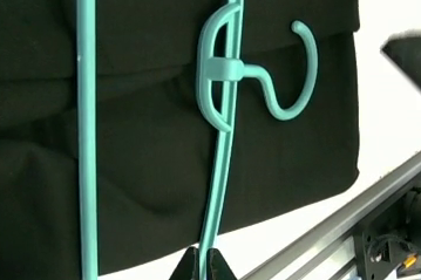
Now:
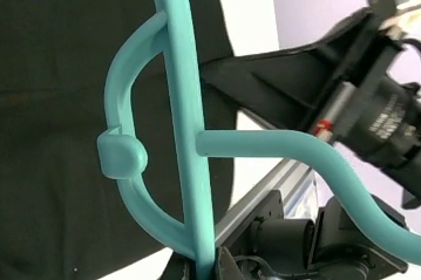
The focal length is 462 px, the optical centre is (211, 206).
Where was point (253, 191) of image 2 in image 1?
[416, 158]
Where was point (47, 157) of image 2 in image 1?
[197, 123]
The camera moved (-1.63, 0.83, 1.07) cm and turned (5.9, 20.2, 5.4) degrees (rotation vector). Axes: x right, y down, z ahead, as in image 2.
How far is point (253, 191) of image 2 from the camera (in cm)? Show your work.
In image 1: (416, 158)
Lens distortion: small
With the camera's turn undone = (416, 158) rotated by (-5.9, -20.2, -5.4) degrees = (238, 198)
Disparity in x = 238 - 253 = -15 px
Pixels from centre = 238 - 211 = 27 px
Depth = (focal length * move right - pixels from centre * move ahead) / disparity = (462 * (-1.63) - 27 * 1.07) / (-15) = (-753.06 - 28.89) / (-15) = -781.95 / (-15) = 52.1 cm
